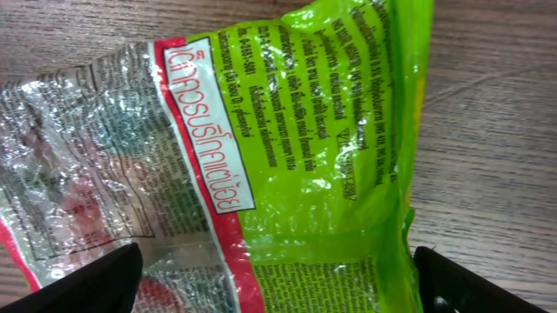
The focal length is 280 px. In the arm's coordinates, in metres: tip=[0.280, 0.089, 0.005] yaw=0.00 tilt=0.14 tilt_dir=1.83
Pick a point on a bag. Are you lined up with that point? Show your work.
Bag: at (215, 147)
Where the gripper would land: (275, 257)
Error right in the image ≈ -0.019 m
Error up in the image ≈ 0.038 m
Image right, in the arm's axes = (cos(yaw), sin(yaw)) = (cos(0.00), sin(0.00)) = (1.000, 0.000)
Image up, in the arm's axes = (-sin(yaw), cos(yaw)) = (0.000, 1.000)
Move = error right · image right + error up · image up = -0.019 · (1.000, 0.000) + 0.038 · (0.000, 1.000) = (-0.019, 0.038) m
New position = tip + move = (0.280, 0.089) + (-0.019, 0.038) = (0.261, 0.127) m
Length of the move = √((-0.019)² + 0.038²) = 0.042 m
Lined up (within 0.02 m)? 0.042 ≥ 0.02, so no
